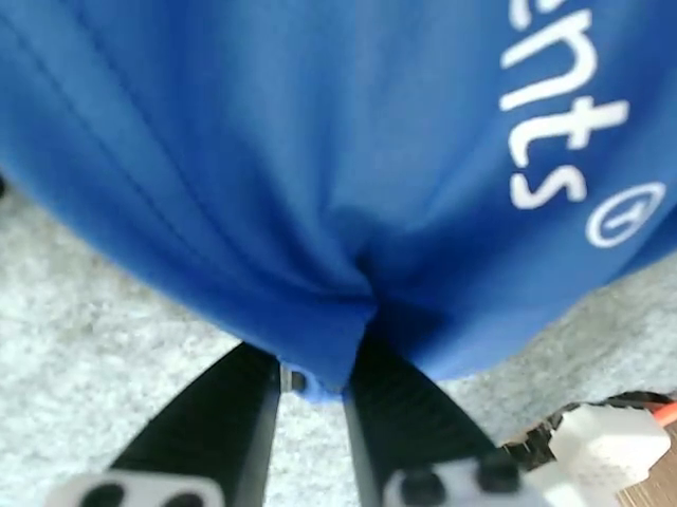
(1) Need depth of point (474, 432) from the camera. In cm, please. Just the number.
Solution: 8.8
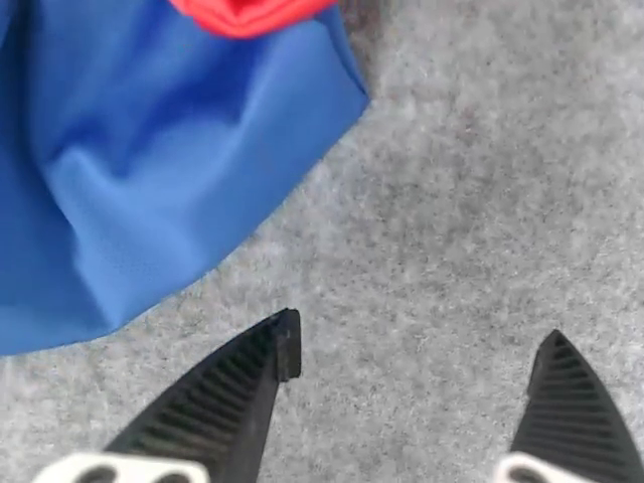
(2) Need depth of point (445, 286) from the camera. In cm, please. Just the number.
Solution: 17.0
